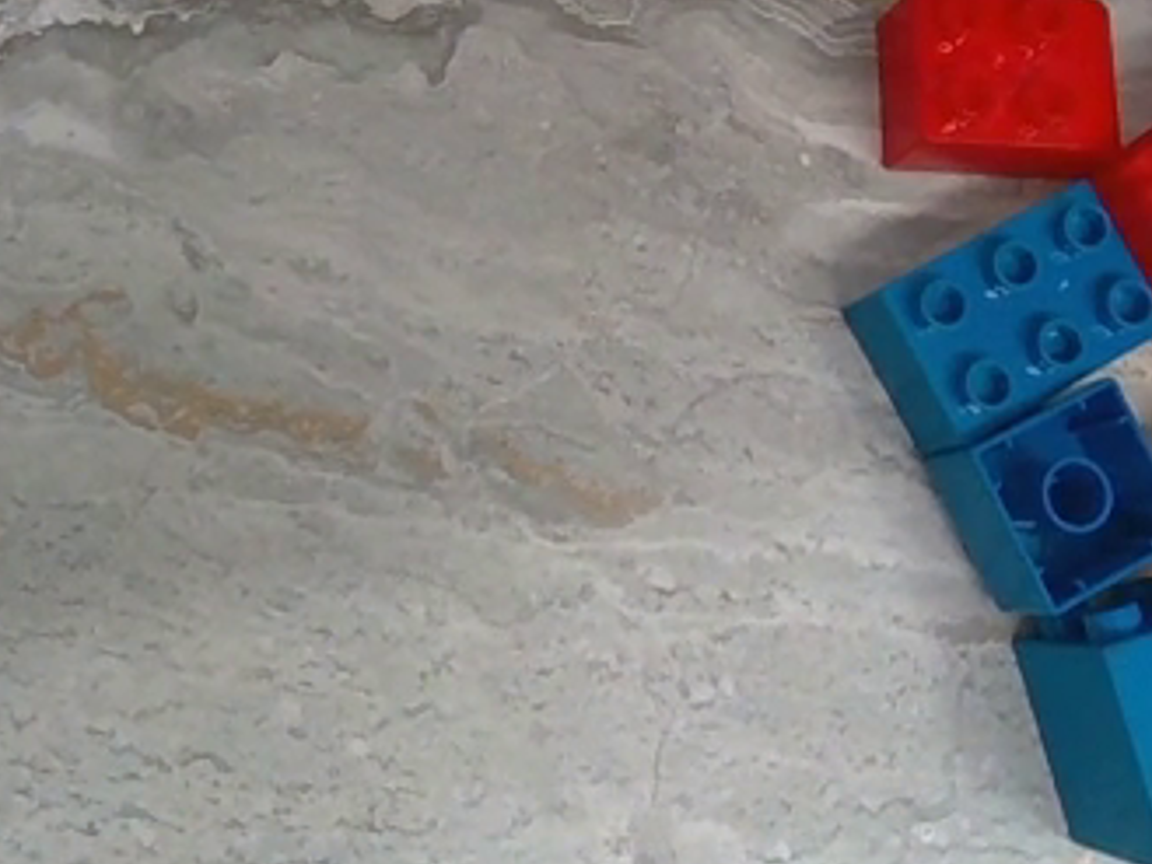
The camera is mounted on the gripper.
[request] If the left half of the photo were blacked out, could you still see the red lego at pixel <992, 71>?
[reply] Yes.
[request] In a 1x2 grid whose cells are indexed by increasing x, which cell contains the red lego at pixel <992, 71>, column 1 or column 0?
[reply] Column 1.
